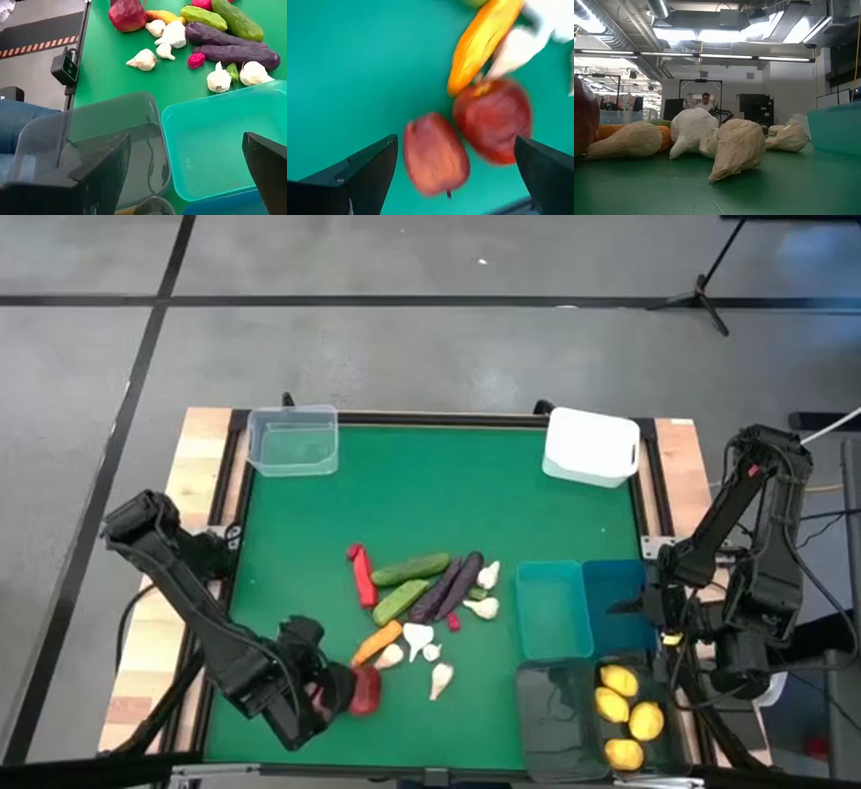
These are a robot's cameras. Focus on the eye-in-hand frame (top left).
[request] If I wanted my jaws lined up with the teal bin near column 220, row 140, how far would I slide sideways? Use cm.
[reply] right 6.5
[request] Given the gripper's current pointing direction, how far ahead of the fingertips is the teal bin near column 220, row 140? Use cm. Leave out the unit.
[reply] 17.4
